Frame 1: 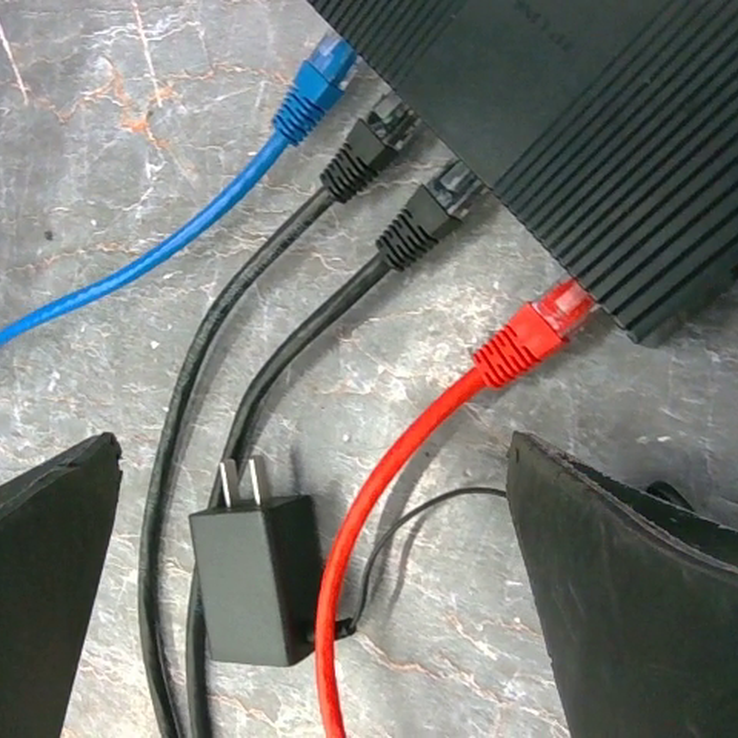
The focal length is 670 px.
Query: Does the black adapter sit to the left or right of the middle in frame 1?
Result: left
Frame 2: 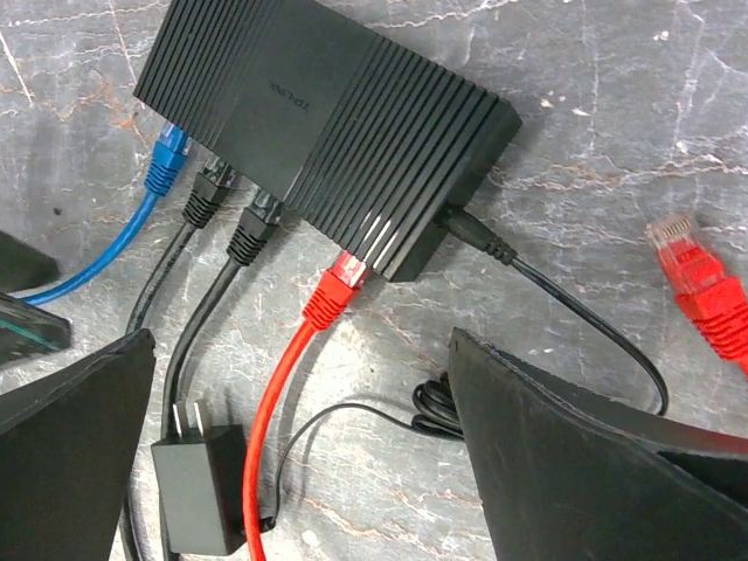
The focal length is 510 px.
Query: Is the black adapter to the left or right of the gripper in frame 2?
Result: left
